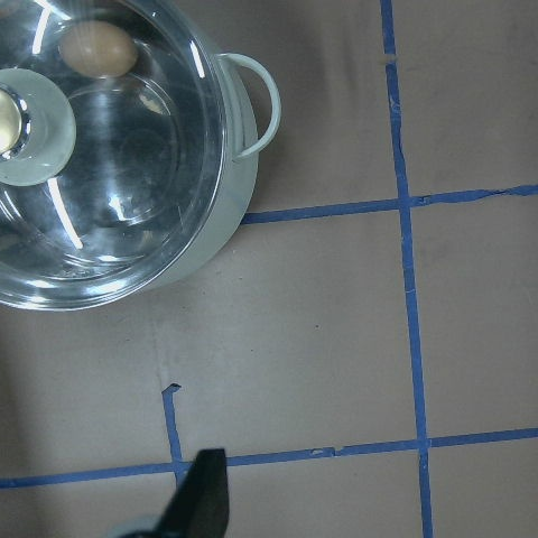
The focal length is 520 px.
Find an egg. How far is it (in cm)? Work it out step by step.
Location: (98, 49)
Endpoints: (59, 49), (137, 49)
Span in pixels = 137 - 59 = 78 px
True span: about 6.0 cm
Distance = focal length * true span / span in pixels = 520 * 6.0 / 78 = 40.0 cm
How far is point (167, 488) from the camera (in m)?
0.52
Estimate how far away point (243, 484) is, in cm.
52.0
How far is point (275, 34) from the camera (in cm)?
46.6
